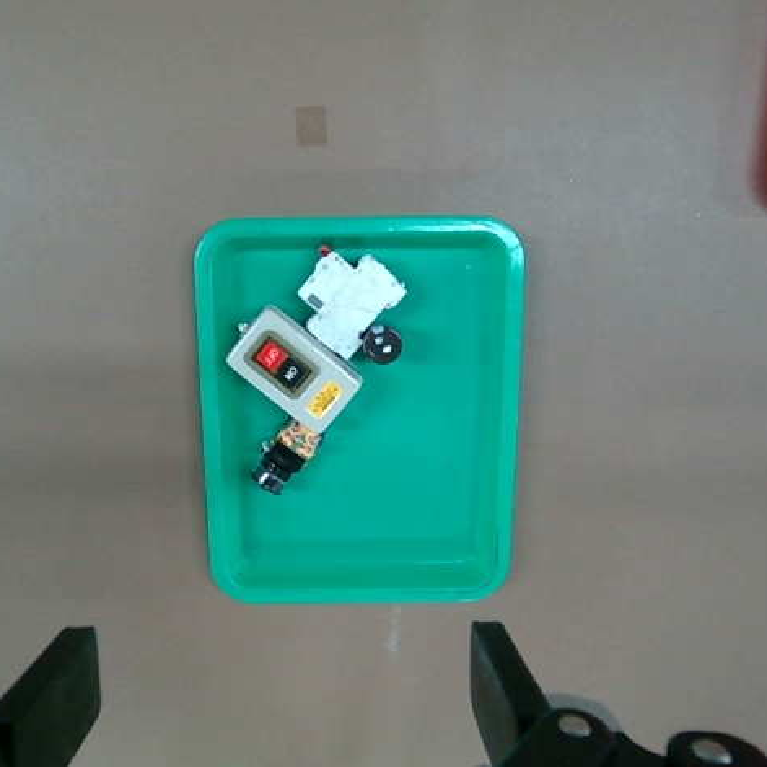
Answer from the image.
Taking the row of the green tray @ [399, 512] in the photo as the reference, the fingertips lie below it.
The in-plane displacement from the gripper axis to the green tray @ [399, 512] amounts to 8 cm to the right and 8 cm down.
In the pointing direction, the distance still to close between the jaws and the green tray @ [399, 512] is 41 cm.
